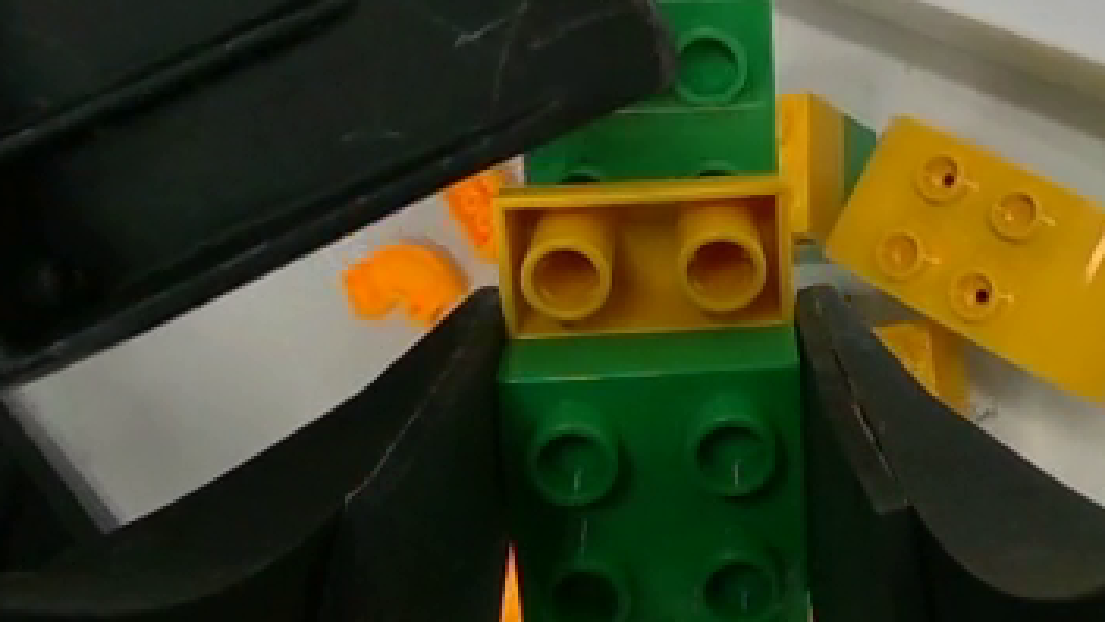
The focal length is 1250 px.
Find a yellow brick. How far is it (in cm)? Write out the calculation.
Pixel: (984, 246)
Endpoints: (963, 334), (1040, 180)
Size in the image = sqrt((1040 - 963)^2 + (334 - 180)^2) = 172 px
Actual size: about 3.1 cm
Depth = focal length * actual size / size in the image = 1250 * 3.1 / 172 = 22.5 cm
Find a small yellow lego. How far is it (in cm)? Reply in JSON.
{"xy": [927, 340], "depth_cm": 24.3}
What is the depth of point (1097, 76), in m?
0.254
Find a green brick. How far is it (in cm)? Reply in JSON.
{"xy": [654, 444], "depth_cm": 12.3}
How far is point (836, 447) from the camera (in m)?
0.097
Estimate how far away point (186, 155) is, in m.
0.139
